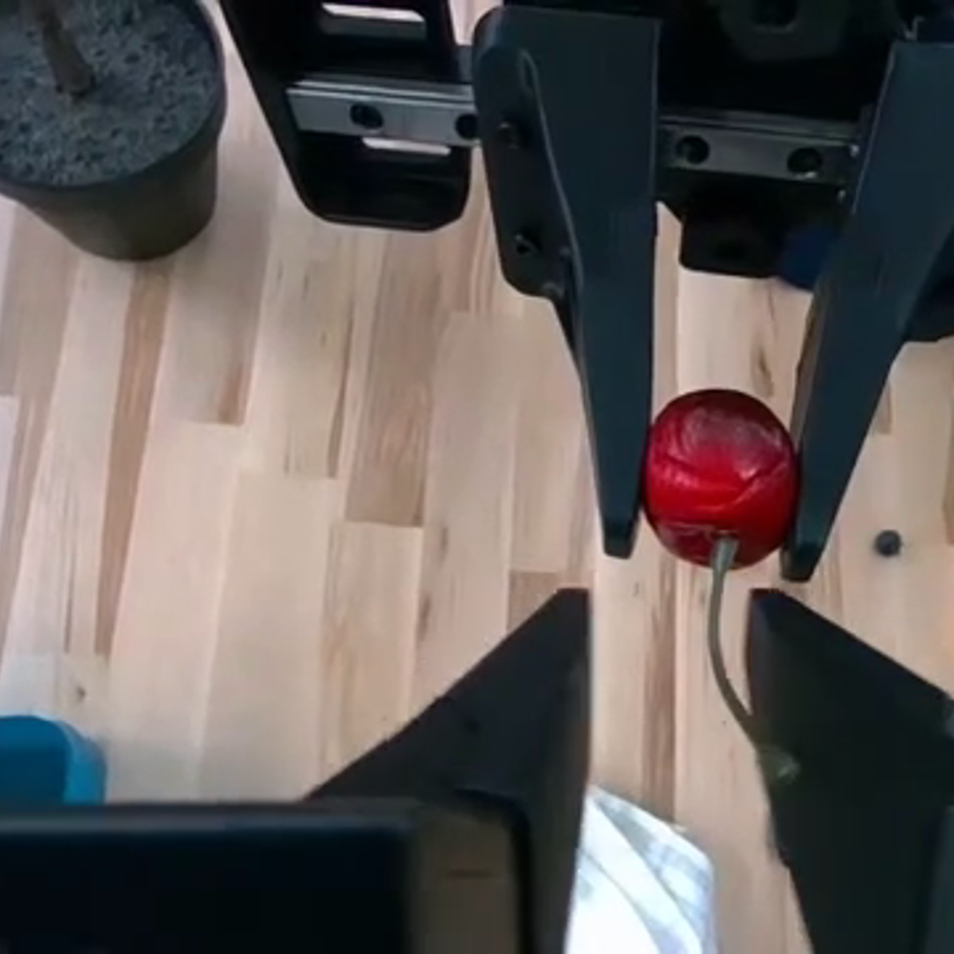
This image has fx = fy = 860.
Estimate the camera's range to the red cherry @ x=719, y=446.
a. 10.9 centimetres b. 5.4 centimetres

a.

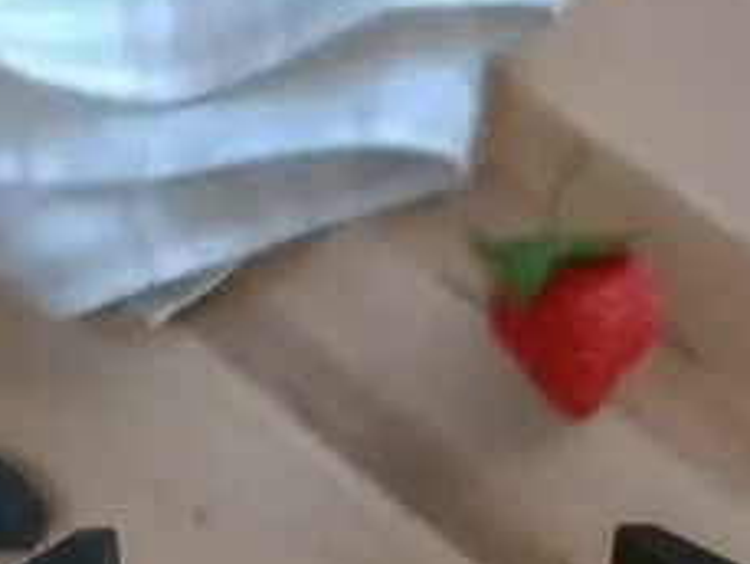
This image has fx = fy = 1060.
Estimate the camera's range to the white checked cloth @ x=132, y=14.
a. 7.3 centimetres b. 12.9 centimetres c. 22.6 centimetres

c.

